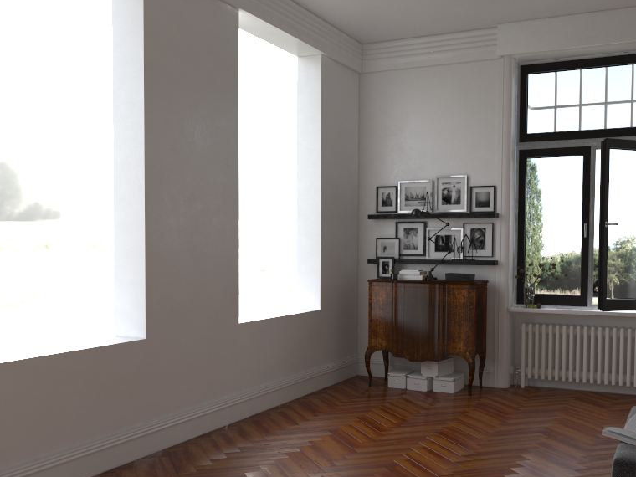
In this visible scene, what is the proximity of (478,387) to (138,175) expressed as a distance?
4.66 m

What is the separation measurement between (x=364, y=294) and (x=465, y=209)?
1.60m

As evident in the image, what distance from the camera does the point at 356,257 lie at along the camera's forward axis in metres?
9.01

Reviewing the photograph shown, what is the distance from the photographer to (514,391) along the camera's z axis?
8019 millimetres

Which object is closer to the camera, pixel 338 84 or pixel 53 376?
pixel 53 376

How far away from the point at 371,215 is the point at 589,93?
8.97 feet

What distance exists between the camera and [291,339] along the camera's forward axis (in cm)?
754

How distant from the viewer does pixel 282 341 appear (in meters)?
7.37

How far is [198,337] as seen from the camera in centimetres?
612

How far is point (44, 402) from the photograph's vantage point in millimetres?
4654

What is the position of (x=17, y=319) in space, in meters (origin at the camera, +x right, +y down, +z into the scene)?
(-7.98, 2.15, 19.75)

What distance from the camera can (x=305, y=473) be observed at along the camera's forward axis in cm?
507

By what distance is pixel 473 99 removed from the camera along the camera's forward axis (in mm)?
8422

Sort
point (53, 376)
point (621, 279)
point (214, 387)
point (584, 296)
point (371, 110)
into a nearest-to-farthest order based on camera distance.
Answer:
1. point (53, 376)
2. point (214, 387)
3. point (621, 279)
4. point (584, 296)
5. point (371, 110)

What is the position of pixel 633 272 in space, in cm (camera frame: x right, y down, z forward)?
(327, 35, 764)

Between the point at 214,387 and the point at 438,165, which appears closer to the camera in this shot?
the point at 214,387

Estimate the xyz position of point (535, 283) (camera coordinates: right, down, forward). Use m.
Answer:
(2.47, 0.51, 8.35)

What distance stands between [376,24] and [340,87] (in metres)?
0.80

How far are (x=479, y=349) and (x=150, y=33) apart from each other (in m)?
4.68

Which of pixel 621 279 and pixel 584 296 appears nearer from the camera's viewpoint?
pixel 621 279

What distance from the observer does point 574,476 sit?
16.4 feet

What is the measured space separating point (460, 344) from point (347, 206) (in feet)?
7.00

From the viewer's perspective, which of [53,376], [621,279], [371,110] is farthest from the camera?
[371,110]
